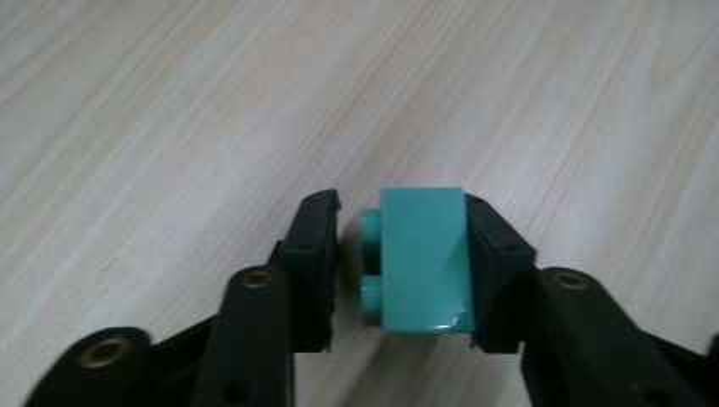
What's the front-to-back distance from the teal brick located at (x=421, y=258) to the table located at (x=170, y=102), relative to the camera?
(A) 0.017 m
(B) 0.048 m
(C) 0.029 m
(D) 0.010 m
B
Point (x=141, y=390) is how far from the camera?
(A) 0.142 m
(B) 0.087 m
(C) 0.054 m
(D) 0.231 m
C
Range to point (x=392, y=95)?
(A) 0.128 m
(B) 0.243 m
A
How far from the camera would you say point (x=648, y=236) is?
(A) 0.048 m
(B) 0.074 m
(C) 0.114 m
C
Find the distance between point (x=475, y=26) and the camera.
(A) 0.573 m
(B) 0.280 m
(C) 1.175 m
(D) 0.136 m
D
Find the real distance, not the image one, between the table located at (x=170, y=102) and the teal brick located at (x=421, y=258).
(A) 0.069 m
(B) 0.045 m
(C) 0.104 m
C
Between point (x=14, y=180) and point (x=648, y=236), what's the distance?
(A) 0.568 m
(B) 0.205 m
(C) 0.945 m
(D) 0.341 m
B
Is the gap between the camera and point (x=14, y=180) smaller than 0.2 m?
(A) No
(B) Yes
B
